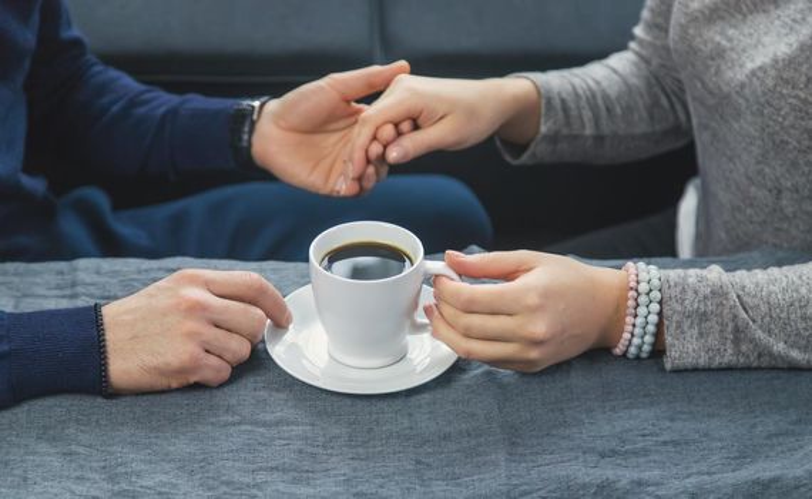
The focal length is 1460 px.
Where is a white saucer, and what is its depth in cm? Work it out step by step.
Location: (338, 375)
Edge pixels: (265, 340), (449, 367)
Span in pixels = sqrt((449 - 265)**2 + (367 - 340)**2) = 186 px
Real span ~ 13.8 cm
Depth = focal length * real span / span in pixels = 1460 * 13.8 / 186 = 108.3 cm
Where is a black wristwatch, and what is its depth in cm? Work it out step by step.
Location: (245, 130)
Edge pixels: (240, 167), (250, 100)
Span in pixels = sqrt((250 - 240)**2 + (167 - 100)**2) = 68 px
Real span ~ 6.5 cm
Depth = focal length * real span / span in pixels = 1460 * 6.5 / 68 = 139.6 cm
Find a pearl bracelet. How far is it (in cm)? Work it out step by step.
Location: (640, 311)
Edge pixels: (634, 358), (646, 265)
Span in pixels = sqrt((646 - 634)**2 + (358 - 265)**2) = 94 px
Real span ~ 6.9 cm
Depth = focal length * real span / span in pixels = 1460 * 6.9 / 94 = 107.2 cm
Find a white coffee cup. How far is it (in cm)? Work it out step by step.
Location: (371, 302)
Edge pixels: (366, 367), (375, 223)
Span in pixels = sqrt((375 - 366)**2 + (367 - 223)**2) = 144 px
Real span ~ 10.5 cm
Depth = focal length * real span / span in pixels = 1460 * 10.5 / 144 = 106.5 cm
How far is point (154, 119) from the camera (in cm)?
143.7
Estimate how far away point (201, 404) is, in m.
1.043
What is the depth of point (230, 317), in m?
1.079
